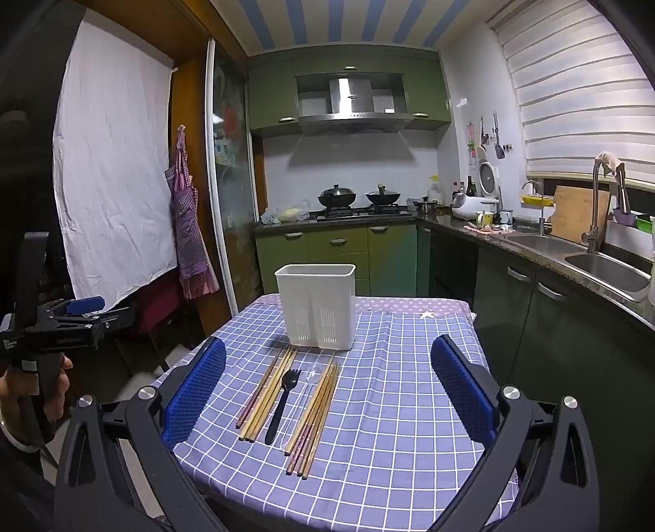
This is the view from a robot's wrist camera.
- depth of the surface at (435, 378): 0.4m.
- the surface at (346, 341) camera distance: 0.5m.
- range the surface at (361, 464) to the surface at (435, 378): 0.2m.
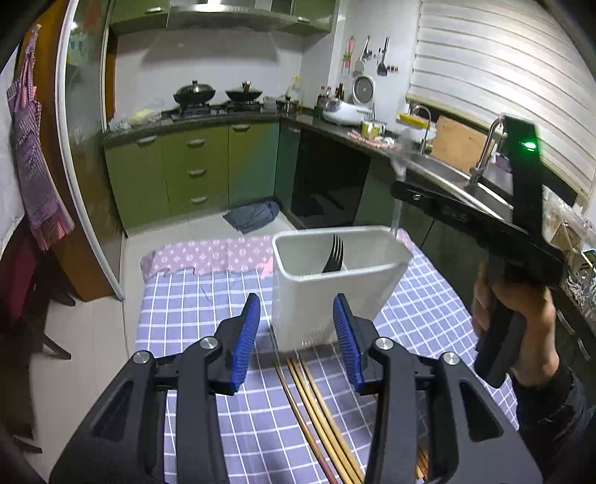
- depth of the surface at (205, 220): 1.7m.
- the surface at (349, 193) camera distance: 1.2m.
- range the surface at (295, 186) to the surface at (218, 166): 0.6m.
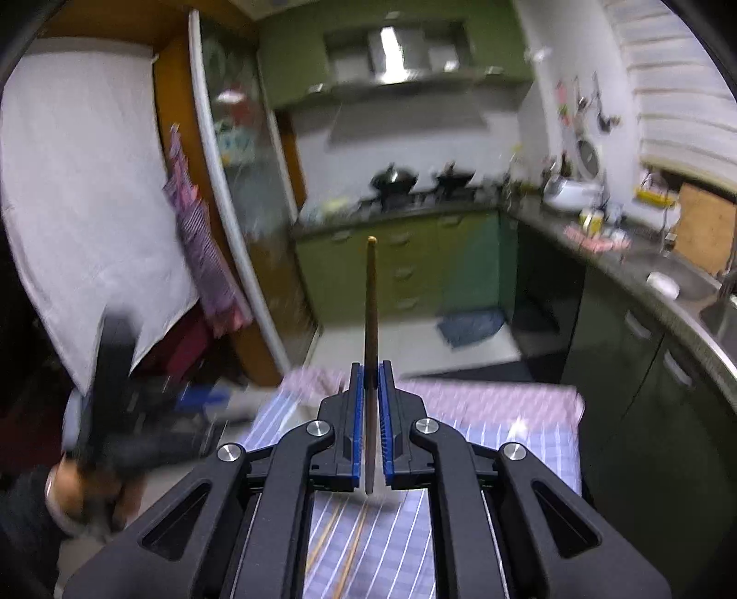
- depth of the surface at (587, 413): 0.8m.
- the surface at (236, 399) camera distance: 1.6m.
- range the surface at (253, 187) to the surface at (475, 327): 1.6m.
